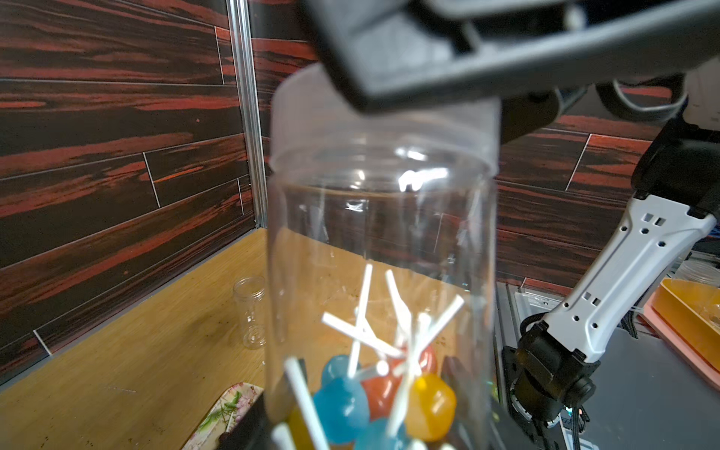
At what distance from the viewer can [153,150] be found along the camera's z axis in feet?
1.660

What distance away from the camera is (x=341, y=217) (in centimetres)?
5.3

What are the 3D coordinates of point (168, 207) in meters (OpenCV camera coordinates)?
(-0.442, -0.042, 0.556)

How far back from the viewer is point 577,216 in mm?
545

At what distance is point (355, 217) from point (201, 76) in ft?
2.364

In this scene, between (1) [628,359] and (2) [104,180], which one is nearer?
(2) [104,180]

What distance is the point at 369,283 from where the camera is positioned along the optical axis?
0.050 metres

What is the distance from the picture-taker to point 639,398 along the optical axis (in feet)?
1.417

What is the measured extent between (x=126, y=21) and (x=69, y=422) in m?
0.582

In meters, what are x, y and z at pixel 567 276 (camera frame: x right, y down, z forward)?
(0.471, 0.108, 0.598)

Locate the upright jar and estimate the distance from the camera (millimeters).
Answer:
[382,234], 53 millimeters

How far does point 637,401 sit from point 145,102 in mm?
1014

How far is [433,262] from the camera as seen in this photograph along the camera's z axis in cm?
5.8

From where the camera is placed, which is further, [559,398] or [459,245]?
[559,398]

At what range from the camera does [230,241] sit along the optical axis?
0.733 m

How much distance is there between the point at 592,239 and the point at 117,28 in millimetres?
982

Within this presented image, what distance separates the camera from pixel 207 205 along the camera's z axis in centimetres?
64.4

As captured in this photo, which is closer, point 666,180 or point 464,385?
point 464,385
